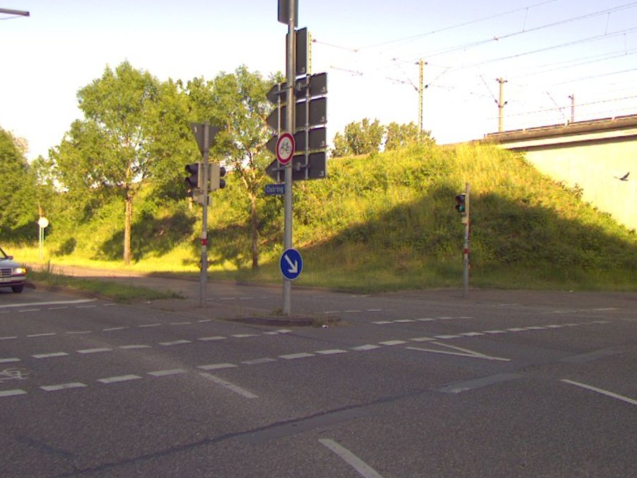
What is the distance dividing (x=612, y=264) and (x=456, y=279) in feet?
21.4

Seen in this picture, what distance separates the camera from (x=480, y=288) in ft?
79.8

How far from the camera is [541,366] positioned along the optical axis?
358 inches

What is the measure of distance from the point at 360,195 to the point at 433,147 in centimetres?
432

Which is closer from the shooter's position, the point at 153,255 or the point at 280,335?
the point at 280,335

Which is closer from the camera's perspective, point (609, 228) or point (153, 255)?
point (609, 228)

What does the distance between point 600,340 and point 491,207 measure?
20.1 meters

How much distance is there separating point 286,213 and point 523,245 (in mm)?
15689

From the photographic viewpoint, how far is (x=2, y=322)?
12.2m

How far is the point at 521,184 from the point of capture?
32.9 m

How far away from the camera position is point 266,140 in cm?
1453

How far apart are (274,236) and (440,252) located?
37.7 ft

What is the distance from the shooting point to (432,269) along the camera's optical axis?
1082 inches

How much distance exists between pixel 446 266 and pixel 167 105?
16.0m

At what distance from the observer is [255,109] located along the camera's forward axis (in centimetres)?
2965

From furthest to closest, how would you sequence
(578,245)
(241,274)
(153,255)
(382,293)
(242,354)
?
(153,255) → (578,245) → (241,274) → (382,293) → (242,354)

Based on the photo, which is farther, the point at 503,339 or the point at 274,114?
the point at 274,114

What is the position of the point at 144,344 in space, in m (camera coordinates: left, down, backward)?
(2.54, 1.48, -9.89)

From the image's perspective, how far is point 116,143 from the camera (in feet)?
107

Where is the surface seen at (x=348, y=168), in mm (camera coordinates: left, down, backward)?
(-1454, -3610, -37878)

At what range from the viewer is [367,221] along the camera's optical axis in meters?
32.8

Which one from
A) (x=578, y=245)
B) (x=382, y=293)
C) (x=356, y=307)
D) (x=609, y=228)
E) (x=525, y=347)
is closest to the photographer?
(x=525, y=347)

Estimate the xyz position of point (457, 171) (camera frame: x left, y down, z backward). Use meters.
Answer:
(-6.48, -3.11, -34.96)
